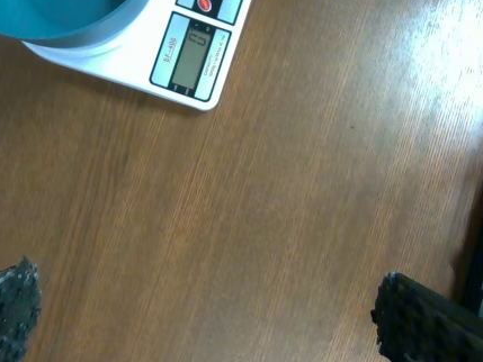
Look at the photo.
shift to point the gripper at the scale seen at (166,56) (meters; count right and up as positive):
[-0.042, 0.013]
end effector to the scale seen at (166,56) axial (meters):
0.256
